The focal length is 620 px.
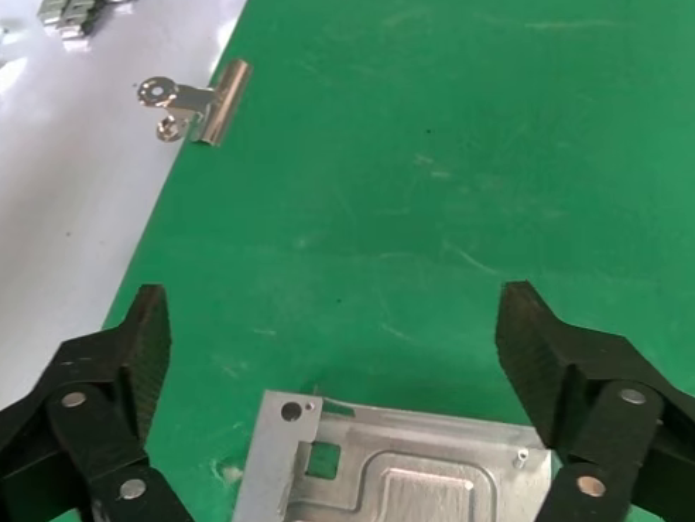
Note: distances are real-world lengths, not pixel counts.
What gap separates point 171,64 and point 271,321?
424mm

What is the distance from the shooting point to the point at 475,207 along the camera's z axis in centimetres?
32.7

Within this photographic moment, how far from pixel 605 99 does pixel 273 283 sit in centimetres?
21.6

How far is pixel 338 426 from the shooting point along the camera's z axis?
263mm

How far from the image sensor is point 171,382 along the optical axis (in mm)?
282

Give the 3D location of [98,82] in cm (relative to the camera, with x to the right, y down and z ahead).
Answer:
(-25.7, -18.4, 61.4)

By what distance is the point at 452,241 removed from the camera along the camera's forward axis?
0.316 meters

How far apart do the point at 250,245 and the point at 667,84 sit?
253mm

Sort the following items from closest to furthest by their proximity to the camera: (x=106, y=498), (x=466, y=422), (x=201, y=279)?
(x=106, y=498), (x=466, y=422), (x=201, y=279)

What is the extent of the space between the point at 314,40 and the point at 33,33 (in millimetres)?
445

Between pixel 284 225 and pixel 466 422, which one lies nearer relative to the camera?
pixel 466 422

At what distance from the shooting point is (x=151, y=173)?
529mm

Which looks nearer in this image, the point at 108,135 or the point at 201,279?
the point at 201,279

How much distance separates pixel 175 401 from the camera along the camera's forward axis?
27.7 cm

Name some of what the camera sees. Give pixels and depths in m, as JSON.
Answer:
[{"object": "plate", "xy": [410, 491], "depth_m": 0.247}]

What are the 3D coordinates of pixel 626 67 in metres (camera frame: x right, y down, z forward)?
(0.162, -0.113, 0.377)

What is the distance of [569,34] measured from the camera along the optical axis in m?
0.398

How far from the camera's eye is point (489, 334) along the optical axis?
285mm
